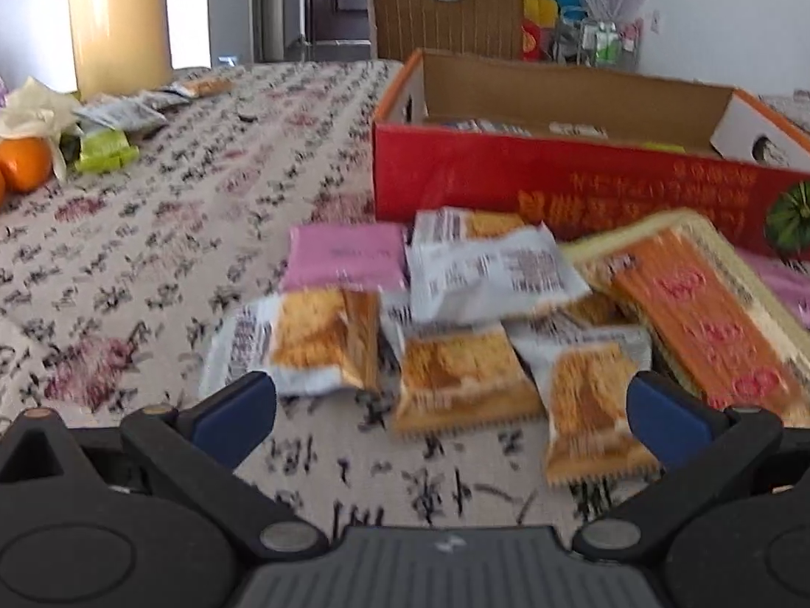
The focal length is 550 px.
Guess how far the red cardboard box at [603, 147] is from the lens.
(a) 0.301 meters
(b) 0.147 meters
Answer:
a
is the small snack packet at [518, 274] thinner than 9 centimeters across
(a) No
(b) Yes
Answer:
b
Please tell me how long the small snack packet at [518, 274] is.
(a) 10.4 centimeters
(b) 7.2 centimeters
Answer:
b
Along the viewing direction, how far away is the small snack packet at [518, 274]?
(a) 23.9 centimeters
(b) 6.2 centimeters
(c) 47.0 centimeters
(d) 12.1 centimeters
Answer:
a
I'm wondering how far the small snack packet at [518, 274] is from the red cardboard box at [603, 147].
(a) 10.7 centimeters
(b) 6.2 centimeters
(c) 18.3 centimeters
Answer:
a
